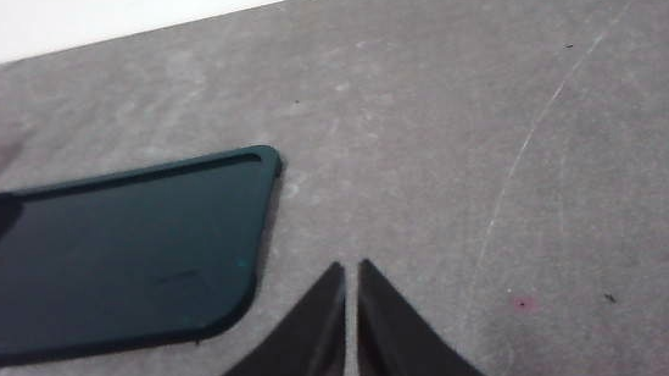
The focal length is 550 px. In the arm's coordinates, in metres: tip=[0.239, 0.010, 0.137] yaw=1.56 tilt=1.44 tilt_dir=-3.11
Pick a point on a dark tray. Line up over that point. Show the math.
Dark tray: pixel (109, 252)
Spot straight below the gripper: below the image
Offset right in the image ≈ -0.185 m
Offset up in the image ≈ 0.177 m
Image right, in the arm's axes = (cos(yaw), sin(yaw)) = (cos(1.56), sin(1.56)) = (0.011, 1.000)
Image up, in the arm's axes = (-sin(yaw), cos(yaw)) = (-1.000, 0.011)
Move = offset right · image right + offset up · image up = -0.185 · (0.011, 1.000) + 0.177 · (-1.000, 0.011) = (-0.179, -0.183) m
New position = tip + move = (0.239, 0.010) + (-0.179, -0.183) = (0.060, -0.173) m
Length of the move = √((-0.179)² + (-0.183)²) = 0.256 m
Lined up before moving (within 0.02 m)? 0.256 ≥ 0.02, so no
